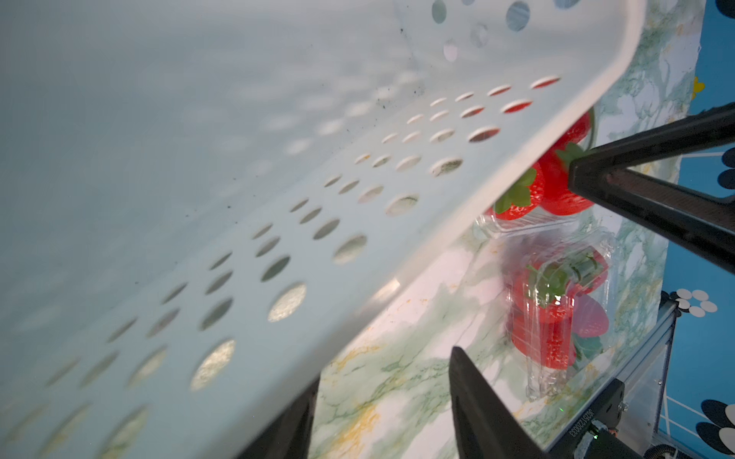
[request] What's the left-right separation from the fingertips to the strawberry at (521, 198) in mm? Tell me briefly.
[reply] Something like 75 millimetres to the right.
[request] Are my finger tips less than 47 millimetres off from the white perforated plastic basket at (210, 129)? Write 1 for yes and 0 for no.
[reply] 0
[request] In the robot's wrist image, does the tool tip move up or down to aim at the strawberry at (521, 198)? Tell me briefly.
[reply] Needs to go up.
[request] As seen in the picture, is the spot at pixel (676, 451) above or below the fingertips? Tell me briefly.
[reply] In the picture, the spot at pixel (676, 451) is below the fingertips.
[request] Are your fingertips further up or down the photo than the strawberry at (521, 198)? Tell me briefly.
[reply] The fingertips are further down in the photo.
